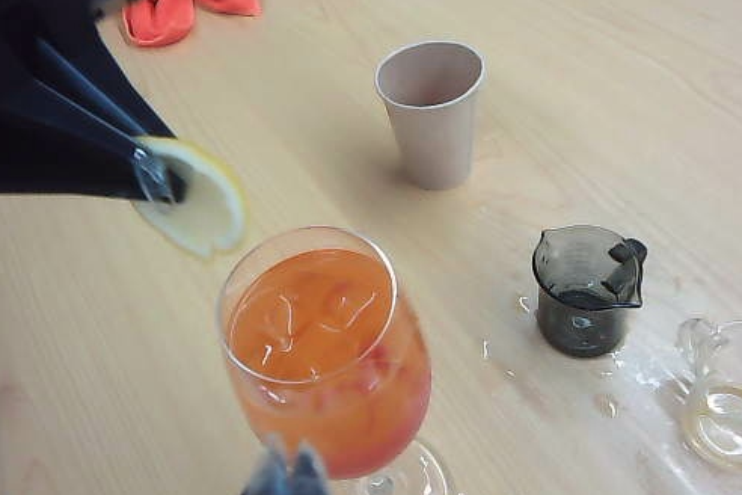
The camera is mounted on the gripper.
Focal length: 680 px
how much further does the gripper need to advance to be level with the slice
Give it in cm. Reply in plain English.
That'd be 12.3 centimetres.

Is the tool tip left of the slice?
no

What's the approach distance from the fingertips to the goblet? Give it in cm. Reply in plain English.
The goblet: 12.7 centimetres.

